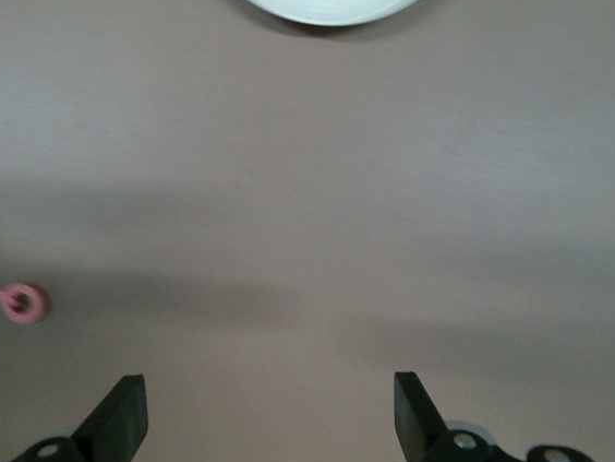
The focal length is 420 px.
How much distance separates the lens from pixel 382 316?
0.349 m

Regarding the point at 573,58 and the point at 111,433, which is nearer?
the point at 111,433

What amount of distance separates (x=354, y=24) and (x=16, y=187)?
298mm

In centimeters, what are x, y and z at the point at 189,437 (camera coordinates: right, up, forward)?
(-10.1, -17.6, 35.8)

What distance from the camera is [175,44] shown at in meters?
0.322

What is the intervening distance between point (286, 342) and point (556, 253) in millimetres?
232

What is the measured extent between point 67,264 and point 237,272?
14.0 cm

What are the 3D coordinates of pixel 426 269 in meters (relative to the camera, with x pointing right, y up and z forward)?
(0.097, -0.031, 0.345)

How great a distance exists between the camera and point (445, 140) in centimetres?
33.4

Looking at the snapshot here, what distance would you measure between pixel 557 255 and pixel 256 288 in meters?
0.247

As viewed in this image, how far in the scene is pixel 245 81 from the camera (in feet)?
1.069

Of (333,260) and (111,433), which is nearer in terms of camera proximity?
(111,433)

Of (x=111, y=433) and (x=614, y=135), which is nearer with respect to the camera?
(x=111, y=433)

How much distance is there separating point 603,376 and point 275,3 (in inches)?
15.70

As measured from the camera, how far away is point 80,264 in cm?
34.0

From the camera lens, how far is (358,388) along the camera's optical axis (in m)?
0.355

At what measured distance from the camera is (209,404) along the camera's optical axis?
354mm

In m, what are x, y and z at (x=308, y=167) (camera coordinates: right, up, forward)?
(0.000, 0.050, 0.335)

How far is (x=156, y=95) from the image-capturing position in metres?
0.326

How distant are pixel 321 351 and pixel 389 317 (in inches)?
2.49

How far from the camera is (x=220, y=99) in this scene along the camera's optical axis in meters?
0.327
